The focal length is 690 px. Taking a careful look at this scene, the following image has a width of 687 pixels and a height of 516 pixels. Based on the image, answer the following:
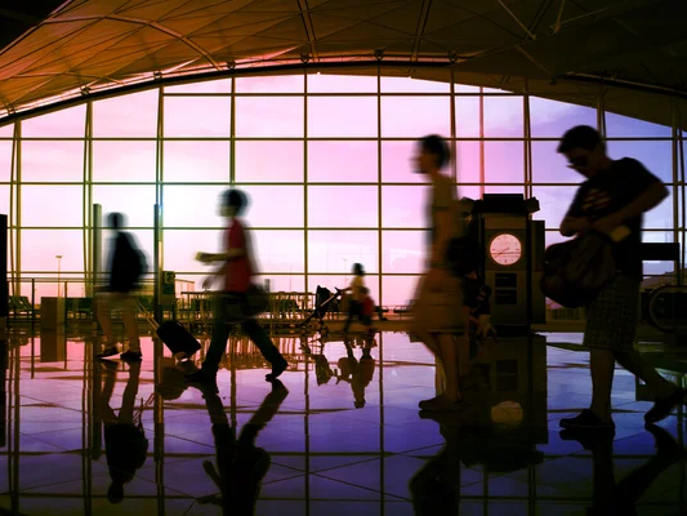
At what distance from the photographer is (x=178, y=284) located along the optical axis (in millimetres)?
21446

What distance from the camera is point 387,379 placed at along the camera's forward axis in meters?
6.18

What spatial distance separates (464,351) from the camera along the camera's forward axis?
6544 millimetres

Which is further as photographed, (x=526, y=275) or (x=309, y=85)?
(x=309, y=85)

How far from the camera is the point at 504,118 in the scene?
24661 mm

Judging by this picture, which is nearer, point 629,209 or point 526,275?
point 629,209

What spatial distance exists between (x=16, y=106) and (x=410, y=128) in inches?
569

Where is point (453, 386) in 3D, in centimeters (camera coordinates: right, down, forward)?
(69, 81, 437)

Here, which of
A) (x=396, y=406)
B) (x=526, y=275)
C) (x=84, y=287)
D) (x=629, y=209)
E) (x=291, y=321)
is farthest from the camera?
(x=84, y=287)

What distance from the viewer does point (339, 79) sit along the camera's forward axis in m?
24.7

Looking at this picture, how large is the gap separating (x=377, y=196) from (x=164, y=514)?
21778 millimetres

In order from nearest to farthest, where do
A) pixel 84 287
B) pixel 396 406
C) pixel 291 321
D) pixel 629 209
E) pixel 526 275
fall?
pixel 629 209, pixel 396 406, pixel 526 275, pixel 291 321, pixel 84 287

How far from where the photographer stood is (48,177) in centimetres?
2456

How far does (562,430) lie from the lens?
3.66 m

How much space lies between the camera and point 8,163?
24.9 meters

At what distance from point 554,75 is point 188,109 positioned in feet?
45.5

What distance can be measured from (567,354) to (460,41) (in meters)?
16.2

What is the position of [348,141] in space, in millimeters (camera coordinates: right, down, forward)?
(177, -4026, 23864)

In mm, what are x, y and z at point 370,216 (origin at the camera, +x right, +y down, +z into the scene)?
(925, -1432, 23656)

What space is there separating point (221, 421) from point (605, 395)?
6.87ft

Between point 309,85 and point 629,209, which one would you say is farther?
point 309,85

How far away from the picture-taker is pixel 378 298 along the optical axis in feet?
77.4

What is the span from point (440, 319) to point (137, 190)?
853 inches
